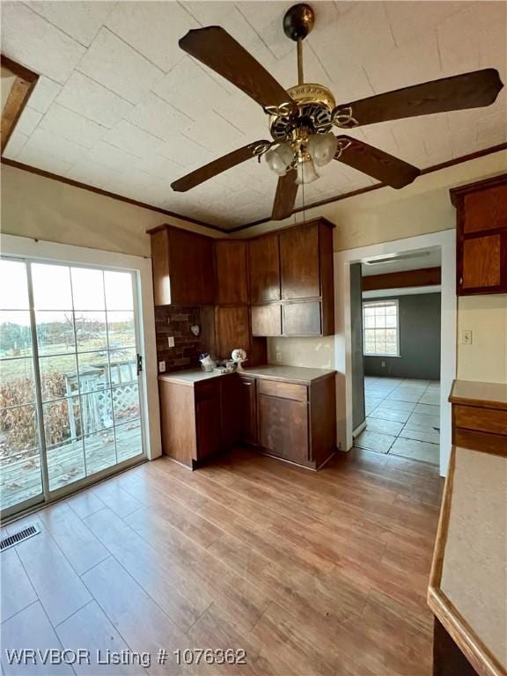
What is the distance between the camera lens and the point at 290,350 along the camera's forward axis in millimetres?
3520

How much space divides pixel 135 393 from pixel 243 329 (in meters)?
1.40

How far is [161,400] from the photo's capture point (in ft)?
10.3

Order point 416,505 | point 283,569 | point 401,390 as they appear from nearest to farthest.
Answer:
1. point 283,569
2. point 416,505
3. point 401,390

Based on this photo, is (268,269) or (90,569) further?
(268,269)

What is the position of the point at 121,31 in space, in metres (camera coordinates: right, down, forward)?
(-0.56, -1.29, 1.20)

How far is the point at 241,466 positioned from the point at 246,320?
1.63m

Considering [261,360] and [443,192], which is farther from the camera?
[261,360]

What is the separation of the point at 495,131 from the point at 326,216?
144 centimetres

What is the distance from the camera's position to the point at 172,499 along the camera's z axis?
7.89ft

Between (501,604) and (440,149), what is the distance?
2.67 metres

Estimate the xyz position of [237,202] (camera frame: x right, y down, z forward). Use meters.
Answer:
(-0.17, -1.43, 2.99)

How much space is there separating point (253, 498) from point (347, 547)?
2.65 ft

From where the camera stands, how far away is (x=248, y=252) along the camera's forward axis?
3.37 m

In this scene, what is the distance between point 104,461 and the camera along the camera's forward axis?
278 centimetres

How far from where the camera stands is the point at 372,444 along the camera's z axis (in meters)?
3.31

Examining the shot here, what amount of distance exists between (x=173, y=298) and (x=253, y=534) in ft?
7.22

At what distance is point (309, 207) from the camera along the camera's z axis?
3174 mm

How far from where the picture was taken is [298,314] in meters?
3.05

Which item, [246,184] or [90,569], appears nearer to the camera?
[90,569]

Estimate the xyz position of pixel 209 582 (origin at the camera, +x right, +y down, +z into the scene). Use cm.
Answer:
(-26, 140, 164)

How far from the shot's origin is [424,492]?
239 cm

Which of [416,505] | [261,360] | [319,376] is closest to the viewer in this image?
[416,505]
